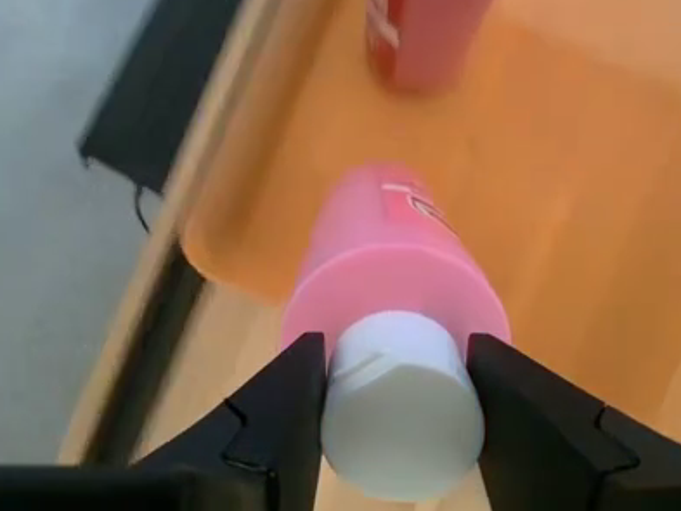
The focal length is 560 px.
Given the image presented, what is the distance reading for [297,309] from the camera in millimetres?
114

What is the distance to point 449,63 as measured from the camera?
0.244 metres

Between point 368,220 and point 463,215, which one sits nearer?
point 368,220

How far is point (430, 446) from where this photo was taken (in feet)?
0.293

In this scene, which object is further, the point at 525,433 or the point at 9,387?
the point at 9,387

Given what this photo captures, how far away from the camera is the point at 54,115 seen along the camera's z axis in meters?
1.155

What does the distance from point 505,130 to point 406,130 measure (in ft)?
0.166

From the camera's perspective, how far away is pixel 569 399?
7.6 centimetres

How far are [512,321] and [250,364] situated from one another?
137 mm

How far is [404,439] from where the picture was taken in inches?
3.51

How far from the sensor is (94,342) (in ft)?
3.762

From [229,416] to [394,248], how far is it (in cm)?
5.2

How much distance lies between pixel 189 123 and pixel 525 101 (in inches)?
18.69

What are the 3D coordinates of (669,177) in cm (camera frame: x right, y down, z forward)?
(16.8, -4.0, 28.4)

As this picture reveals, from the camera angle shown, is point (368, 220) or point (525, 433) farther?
point (368, 220)

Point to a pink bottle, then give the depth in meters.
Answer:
(392, 281), 0.112 meters

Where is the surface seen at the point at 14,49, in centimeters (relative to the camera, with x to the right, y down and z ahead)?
(-67.6, -42.7, 115.8)

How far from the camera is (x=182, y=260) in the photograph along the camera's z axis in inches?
11.21
